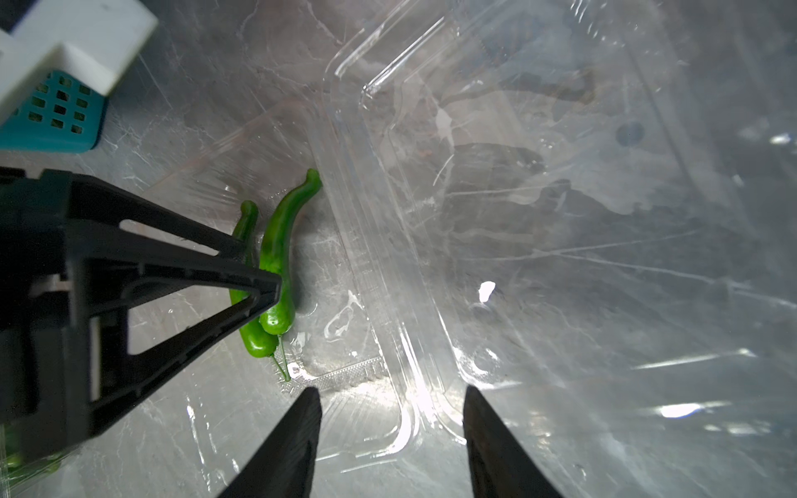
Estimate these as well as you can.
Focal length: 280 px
Query: Give the depth of the curved pepper at pixel (278, 317) relative to the camera. Report lengths in cm.
Result: 18.5cm
Query: Align with the teal basket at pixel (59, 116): left or right?
Result: left
Query: how far sideways is the curved pepper at pixel (278, 317) from the tool tip
Report lengths in cm.
Result: 7.5cm to the left
